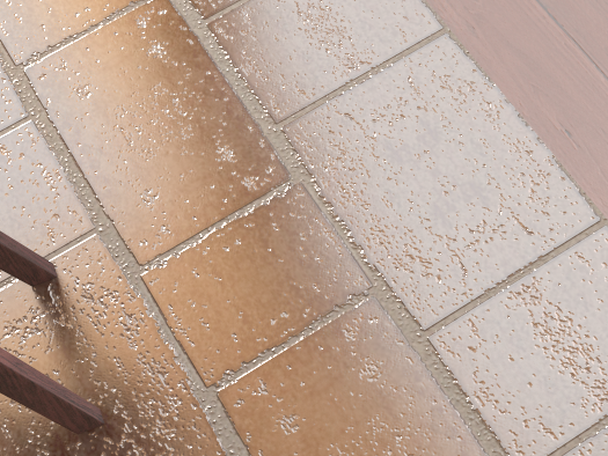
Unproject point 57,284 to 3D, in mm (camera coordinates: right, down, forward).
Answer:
(-470, 107, 1958)

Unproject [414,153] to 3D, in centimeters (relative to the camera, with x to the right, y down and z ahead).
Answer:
(22, -15, 202)

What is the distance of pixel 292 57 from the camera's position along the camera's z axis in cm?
212

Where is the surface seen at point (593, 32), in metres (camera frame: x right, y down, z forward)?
(0.59, -0.40, 2.10)

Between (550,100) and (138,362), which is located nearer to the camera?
(138,362)

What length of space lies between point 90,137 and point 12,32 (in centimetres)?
32

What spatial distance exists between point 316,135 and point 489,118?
1.13ft

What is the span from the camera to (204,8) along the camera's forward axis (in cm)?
218

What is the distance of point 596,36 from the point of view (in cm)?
209

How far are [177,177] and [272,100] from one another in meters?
0.25

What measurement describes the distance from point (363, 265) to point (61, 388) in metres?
0.59

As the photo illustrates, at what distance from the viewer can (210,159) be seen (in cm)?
204

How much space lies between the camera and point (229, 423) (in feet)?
6.01

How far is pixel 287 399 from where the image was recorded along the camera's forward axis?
1.84 m

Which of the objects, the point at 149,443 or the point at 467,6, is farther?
the point at 467,6

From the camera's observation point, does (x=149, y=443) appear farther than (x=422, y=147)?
No

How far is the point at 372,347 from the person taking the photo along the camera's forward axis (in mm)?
1867

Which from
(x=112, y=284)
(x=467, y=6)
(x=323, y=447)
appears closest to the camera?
(x=323, y=447)

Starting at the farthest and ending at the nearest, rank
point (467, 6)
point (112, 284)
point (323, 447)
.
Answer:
point (467, 6), point (112, 284), point (323, 447)

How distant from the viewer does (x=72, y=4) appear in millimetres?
2210

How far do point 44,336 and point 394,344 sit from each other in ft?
2.13

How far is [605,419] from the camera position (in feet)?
5.87

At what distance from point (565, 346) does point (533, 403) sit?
4.8 inches
